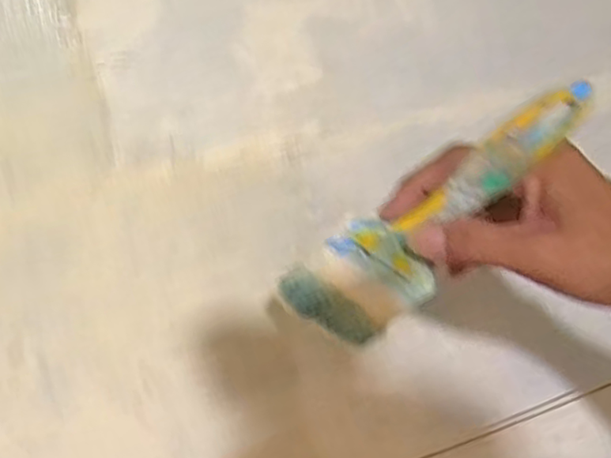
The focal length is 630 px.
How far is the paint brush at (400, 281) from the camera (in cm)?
32.8
